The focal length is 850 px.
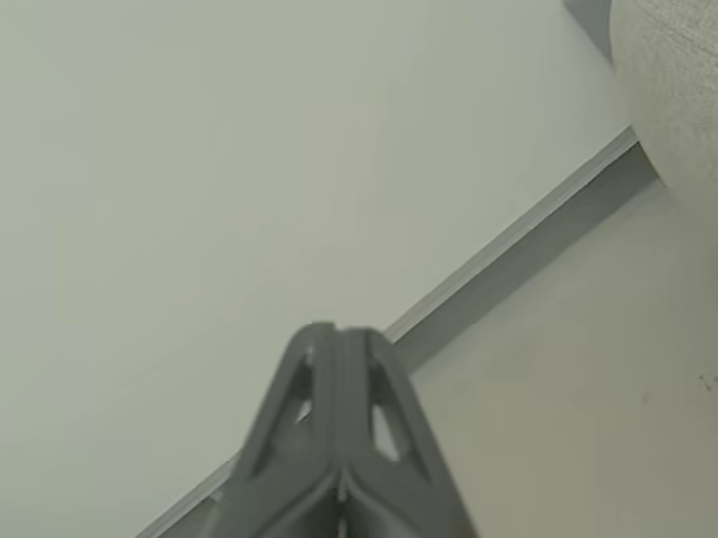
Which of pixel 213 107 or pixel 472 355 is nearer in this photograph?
pixel 213 107

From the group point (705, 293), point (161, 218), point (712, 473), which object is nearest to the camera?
point (712, 473)

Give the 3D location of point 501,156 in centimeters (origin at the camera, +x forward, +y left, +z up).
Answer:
(81.3, -13.4, 10.6)

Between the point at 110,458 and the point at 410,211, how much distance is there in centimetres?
43.5

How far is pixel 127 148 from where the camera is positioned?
0.758 metres

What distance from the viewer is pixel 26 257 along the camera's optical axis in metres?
0.795

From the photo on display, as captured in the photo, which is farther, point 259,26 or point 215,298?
point 215,298

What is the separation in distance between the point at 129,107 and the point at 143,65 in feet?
0.129

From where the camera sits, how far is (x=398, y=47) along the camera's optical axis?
29.43 inches

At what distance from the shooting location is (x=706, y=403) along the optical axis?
655 mm

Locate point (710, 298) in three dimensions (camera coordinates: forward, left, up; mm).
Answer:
(715, -291, -26)

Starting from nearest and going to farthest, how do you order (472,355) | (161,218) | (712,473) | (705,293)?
(712,473) → (705,293) → (161,218) → (472,355)

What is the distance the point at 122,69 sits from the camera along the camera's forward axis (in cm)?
72.2

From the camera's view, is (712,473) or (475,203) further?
(475,203)

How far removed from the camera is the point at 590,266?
33.40 inches

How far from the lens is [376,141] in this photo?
78.8 cm

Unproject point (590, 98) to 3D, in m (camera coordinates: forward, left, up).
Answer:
(0.797, -0.214, 0.157)

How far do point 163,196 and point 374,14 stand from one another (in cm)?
25.4

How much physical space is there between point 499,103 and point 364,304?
24.1 cm

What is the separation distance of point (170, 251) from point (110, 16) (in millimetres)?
228

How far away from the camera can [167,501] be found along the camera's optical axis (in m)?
0.968

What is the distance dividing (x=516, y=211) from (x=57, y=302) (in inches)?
18.32

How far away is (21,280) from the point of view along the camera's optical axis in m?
0.807
